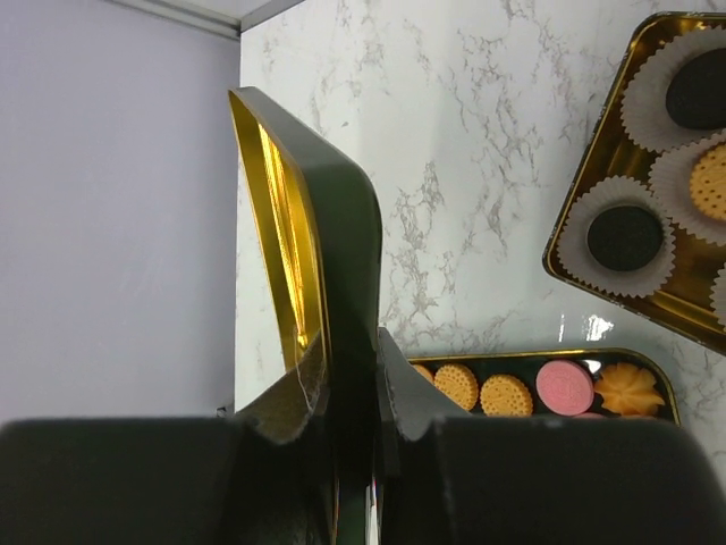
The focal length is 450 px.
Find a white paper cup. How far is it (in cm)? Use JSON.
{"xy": [618, 190], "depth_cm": 30.2}
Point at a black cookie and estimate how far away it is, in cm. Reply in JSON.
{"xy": [697, 90], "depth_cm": 27.1}
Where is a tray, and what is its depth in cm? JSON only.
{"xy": [678, 305], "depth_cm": 28.1}
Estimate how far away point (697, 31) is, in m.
0.259
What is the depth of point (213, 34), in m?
0.773
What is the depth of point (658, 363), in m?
0.312
